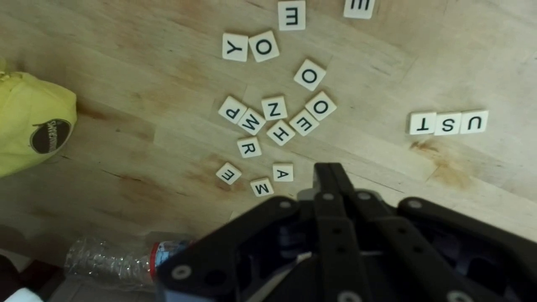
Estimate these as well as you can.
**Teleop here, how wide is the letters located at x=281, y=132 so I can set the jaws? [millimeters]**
Something like 19 millimeters.

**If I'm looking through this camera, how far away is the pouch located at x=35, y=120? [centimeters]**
Looks like 23.5 centimeters.

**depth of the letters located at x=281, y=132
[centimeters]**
It's about 26.4 centimeters away.

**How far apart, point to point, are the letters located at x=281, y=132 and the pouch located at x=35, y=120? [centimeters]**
19.1 centimeters

